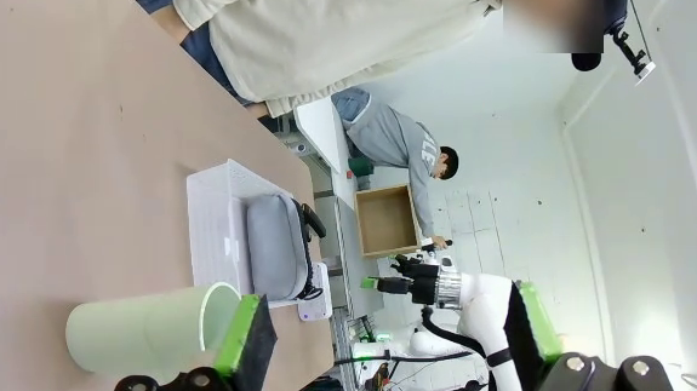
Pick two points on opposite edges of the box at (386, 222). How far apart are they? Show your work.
True size ≈ 35.8 cm
Opposite edges: (381, 189), (391, 253)
Apparent size = sqrt((391 - 381)^2 + (253 - 189)^2) = 65 px
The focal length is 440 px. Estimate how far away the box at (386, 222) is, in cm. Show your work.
Depth = focal length * true size / apparent size = 440 * 35.8 / 65 = 242.3 cm
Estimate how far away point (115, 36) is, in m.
0.470
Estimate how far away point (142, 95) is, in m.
0.518
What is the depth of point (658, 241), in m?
2.191
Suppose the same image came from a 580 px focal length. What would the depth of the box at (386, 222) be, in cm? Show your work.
Depth = focal length * true size / apparent size = 580 * 35.8 / 65 = 319.4 cm
